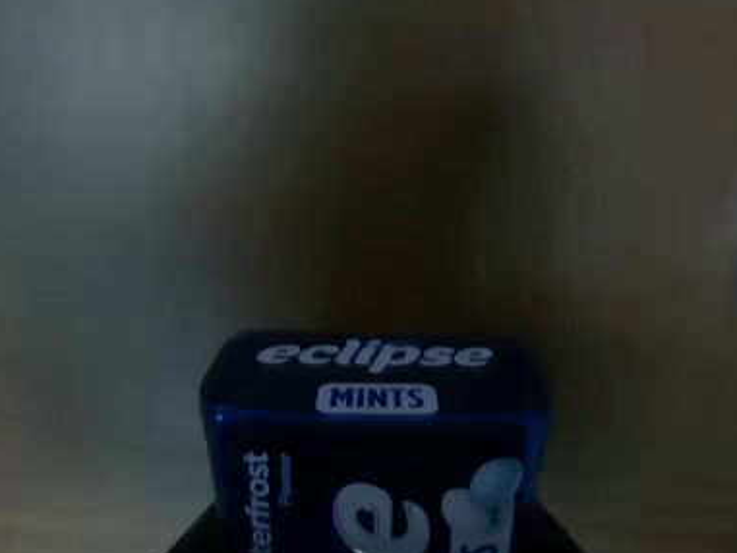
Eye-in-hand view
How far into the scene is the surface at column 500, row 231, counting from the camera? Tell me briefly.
Roughly 11.2 cm from the viewpoint.
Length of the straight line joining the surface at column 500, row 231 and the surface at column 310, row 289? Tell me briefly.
The distance is about 3.5 cm.
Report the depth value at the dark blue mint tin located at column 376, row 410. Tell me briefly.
It's about 6.0 cm away.
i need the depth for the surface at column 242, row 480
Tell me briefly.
Around 6.2 cm.
